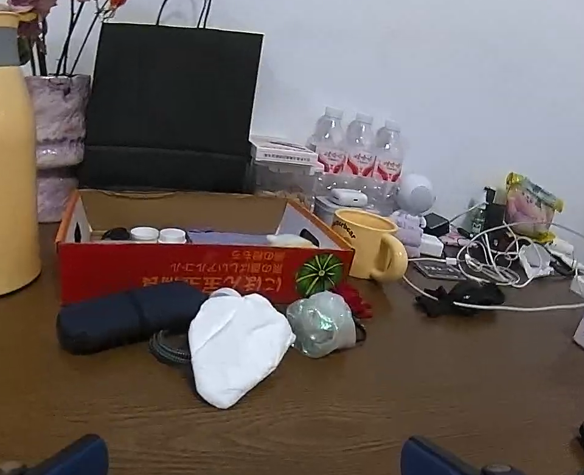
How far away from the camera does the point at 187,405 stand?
0.316m

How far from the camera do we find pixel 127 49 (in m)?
0.605

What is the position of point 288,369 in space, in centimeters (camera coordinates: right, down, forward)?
(-0.2, 11.6, 38.6)

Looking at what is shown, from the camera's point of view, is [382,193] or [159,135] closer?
[159,135]

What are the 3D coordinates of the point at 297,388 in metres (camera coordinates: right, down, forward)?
(0.006, 0.125, 0.364)

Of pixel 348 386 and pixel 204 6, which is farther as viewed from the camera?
pixel 204 6

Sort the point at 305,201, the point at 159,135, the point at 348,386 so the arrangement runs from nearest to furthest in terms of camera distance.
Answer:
1. the point at 348,386
2. the point at 159,135
3. the point at 305,201

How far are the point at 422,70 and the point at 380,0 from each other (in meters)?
0.161

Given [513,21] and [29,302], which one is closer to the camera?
[29,302]

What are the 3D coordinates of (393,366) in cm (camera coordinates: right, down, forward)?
(10.1, 12.3, 42.4)

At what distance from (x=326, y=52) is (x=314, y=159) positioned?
0.241 metres

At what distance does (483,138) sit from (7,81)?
0.885 metres

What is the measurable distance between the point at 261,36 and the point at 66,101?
0.301 m

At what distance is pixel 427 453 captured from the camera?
11.3cm

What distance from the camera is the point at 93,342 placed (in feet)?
1.136

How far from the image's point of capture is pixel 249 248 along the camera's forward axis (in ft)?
1.531

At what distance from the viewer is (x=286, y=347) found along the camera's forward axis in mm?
380

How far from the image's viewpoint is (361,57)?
0.799 meters

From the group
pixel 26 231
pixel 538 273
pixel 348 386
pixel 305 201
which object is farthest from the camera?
pixel 538 273

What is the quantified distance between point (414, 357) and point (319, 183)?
429 mm

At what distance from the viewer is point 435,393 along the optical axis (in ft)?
1.281

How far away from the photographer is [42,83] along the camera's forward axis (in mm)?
565

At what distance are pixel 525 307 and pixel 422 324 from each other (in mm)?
254
